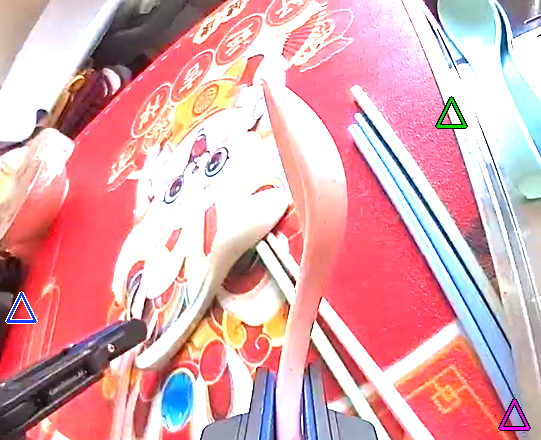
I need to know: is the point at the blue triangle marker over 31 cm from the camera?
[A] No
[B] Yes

B

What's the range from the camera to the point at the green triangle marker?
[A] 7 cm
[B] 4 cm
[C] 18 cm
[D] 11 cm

C

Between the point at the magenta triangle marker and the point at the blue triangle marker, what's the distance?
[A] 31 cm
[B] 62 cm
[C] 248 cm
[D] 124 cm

B

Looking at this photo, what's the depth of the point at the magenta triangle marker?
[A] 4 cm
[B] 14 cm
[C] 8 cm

B

